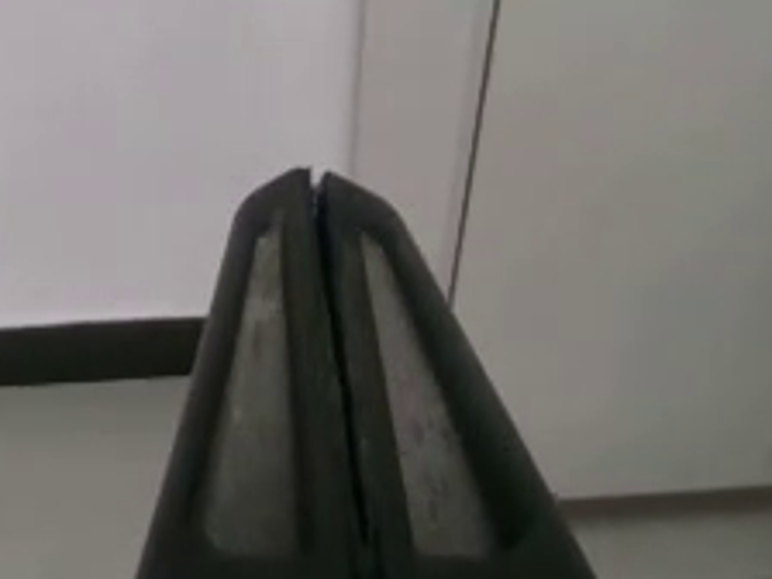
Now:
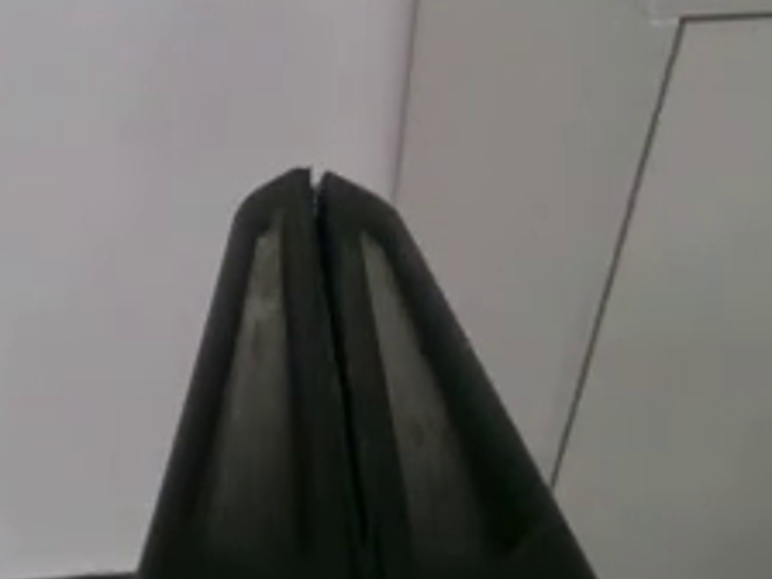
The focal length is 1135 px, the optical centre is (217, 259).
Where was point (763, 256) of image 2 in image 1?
out of view
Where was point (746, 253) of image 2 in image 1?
out of view
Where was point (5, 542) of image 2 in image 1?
[3, 284]
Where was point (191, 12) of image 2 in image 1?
out of view
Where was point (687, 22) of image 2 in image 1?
out of view
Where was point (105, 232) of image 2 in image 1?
out of view
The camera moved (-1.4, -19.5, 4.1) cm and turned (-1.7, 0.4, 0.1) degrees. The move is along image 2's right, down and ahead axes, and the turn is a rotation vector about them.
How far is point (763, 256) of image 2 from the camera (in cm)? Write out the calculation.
Match in image 1: out of view, so can't triangulate
Depth by eye ≈ 33.5 cm
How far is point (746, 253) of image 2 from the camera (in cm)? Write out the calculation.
Match in image 1: out of view, so can't triangulate
Depth by eye ≈ 33.3 cm
